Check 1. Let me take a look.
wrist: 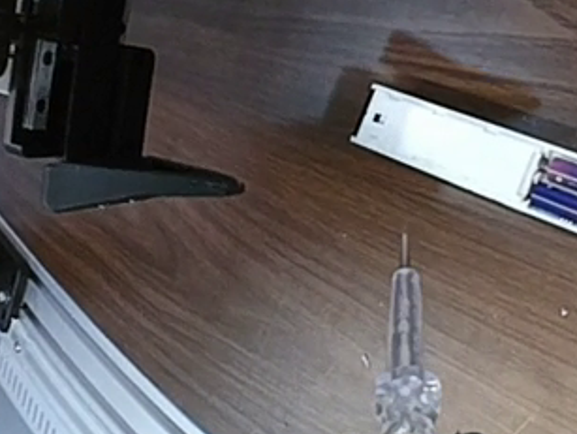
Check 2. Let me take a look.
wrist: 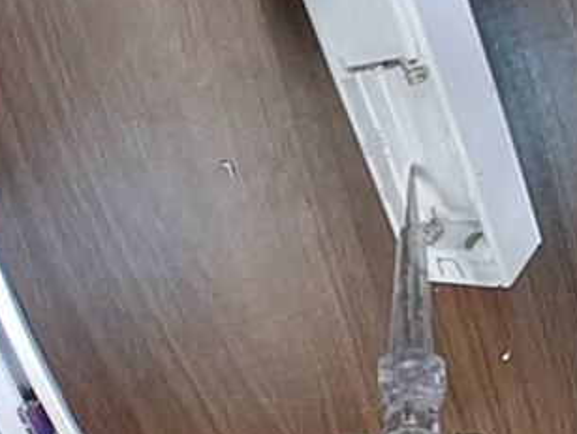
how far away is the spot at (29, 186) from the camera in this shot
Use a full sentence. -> From the viewpoint of this photo, the spot at (29, 186) is 20.1 centimeters away.
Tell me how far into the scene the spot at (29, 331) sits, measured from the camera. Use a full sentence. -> The spot at (29, 331) sits 21.8 centimeters from the camera.
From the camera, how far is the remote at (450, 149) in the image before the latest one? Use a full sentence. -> The image puts the remote at (450, 149) in the image before the latest one at a depth of 26.1 centimeters.
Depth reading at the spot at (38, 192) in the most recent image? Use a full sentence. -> The spot at (38, 192) in the most recent image has a depth from the camera of 20.1 centimeters.
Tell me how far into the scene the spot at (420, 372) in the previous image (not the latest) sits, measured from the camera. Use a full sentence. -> The spot at (420, 372) in the previous image (not the latest) lies at roughly 11.2 centimeters from the camera.
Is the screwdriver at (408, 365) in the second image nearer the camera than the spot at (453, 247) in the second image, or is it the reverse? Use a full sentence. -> In the depth comparison of the screwdriver at (408, 365) in the second image and the spot at (453, 247) in the second image, the closer one is the screwdriver at (408, 365) in the second image.
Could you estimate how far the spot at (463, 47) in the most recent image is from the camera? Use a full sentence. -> The camera sees the spot at (463, 47) in the most recent image at a depth of 12.9 centimeters.
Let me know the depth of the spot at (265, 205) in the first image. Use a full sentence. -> Seen from the camera, the spot at (265, 205) in the first image lies at a depth of 35.9 centimeters.
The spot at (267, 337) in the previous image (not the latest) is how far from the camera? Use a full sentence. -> In camera coordinates, the spot at (267, 337) in the previous image (not the latest) has a depth of 34.6 centimeters.
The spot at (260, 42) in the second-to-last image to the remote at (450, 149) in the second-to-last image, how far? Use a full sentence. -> In the real scene, the spot at (260, 42) in the second-to-last image and the remote at (450, 149) in the second-to-last image are separated by 16.7 centimeters, point to point.
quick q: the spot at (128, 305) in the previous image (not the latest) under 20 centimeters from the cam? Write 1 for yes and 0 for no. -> 0
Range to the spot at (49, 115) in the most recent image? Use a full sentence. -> The spot at (49, 115) in the most recent image sits 19.2 centimeters from the camera.
